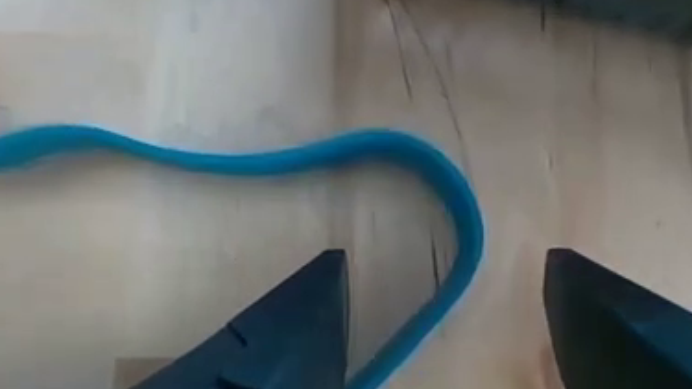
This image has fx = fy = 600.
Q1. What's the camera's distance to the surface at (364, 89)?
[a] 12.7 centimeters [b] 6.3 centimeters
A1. a

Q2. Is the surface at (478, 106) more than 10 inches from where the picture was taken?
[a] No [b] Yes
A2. a

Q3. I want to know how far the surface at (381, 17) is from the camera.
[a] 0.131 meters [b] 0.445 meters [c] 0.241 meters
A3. a

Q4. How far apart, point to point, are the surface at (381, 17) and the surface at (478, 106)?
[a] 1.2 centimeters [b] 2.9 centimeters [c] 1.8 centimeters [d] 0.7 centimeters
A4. b

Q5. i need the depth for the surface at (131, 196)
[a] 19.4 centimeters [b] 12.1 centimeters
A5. b

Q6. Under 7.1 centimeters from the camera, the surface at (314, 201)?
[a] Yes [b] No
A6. b

